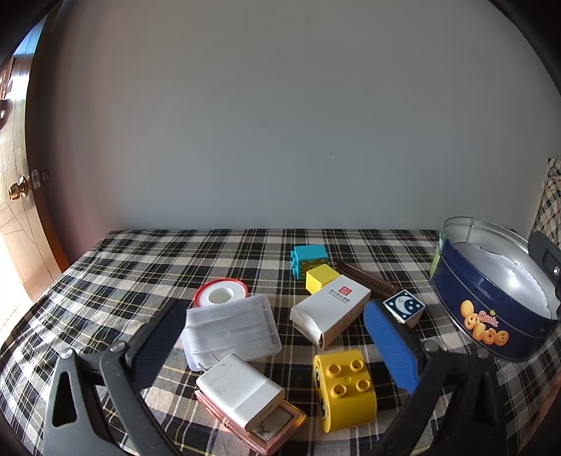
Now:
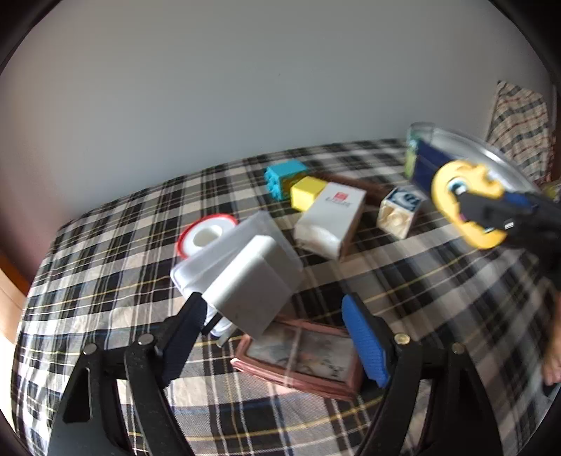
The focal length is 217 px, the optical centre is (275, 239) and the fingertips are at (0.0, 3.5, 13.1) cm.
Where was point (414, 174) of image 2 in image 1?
[435, 274]
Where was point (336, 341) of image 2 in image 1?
[277, 411]
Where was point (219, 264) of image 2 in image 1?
[217, 322]
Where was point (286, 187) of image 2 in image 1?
[304, 270]
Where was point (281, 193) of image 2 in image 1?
[299, 274]
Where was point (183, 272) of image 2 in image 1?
[189, 316]
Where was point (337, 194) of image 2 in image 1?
[342, 288]
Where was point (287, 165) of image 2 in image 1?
[311, 248]
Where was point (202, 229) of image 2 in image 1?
[220, 287]
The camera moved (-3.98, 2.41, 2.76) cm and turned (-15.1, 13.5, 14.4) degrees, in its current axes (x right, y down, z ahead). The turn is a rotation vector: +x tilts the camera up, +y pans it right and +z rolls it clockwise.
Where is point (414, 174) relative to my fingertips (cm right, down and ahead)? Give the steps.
Match in image 1: (435, 274)
Lens distortion: large, but it mostly cancels out here
With the camera's turn undone = (435, 274) rotated by (15.1, -13.5, -14.4) degrees = (365, 186)
Disparity in x = 365 - 414 = -49 px
Pixels from centre = 365 - 275 = 90 px
Depth = (focal length * move right - pixels from centre * move ahead) / disparity = (217 * (-3.98) - 90 * 2.76) / (-49) = (-863.66 - 248.4) / (-49) = -1112.06 / (-49) = 22.7 cm
Right of the camera ~ 18.0 cm
Down from the camera ~ -8.4 cm
Offset = (right, down, depth) - fingertips = (18.0, -8.4, 22.7) - (0.0, 3.5, 13.1) = (18.0, -11.9, 9.6) cm
Would closing now pinch that exact spot? no
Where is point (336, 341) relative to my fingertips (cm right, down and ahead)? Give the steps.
Match in image 1: (277, 411)
Lens distortion: large, but it mostly cancels out here
With the camera's turn undone = (277, 411) rotated by (15.1, -13.5, -14.4) degrees = (259, 334)
Disparity in x = 259 - 336 = -77 px
Pixels from centre = 259 - 275 = -16 px
Depth = (focal length * move right - pixels from centre * move ahead) / disparity = (217 * (-3.98) - (-16) * 2.76) / (-77) = (-863.66 - (-44.16)) / (-77) = -819.5 / (-77) = 10.6 cm
Right of the camera ~ 3.4 cm
Down from the camera ~ 5.6 cm
Offset = (right, down, depth) - fingertips = (3.4, 5.6, 10.6) - (0.0, 3.5, 13.1) = (3.4, 2.1, -2.5) cm
Would closing now pinch that exact spot? maybe
